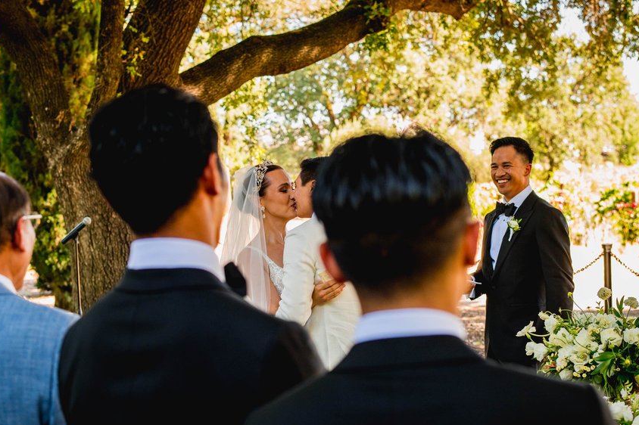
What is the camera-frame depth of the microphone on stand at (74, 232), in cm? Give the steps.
Edge pixels: (62, 244), (90, 217)
Physical size across the line of sight ≈ 22.0 cm
Apparent size = √((90 − 62)² + (244 − 217)²) = 39 px
Focal length ≈ 730 px
Depth = focal length × physical size ÷ apparent size = 730 × 22.0 ÷ 39 = 411.8 cm
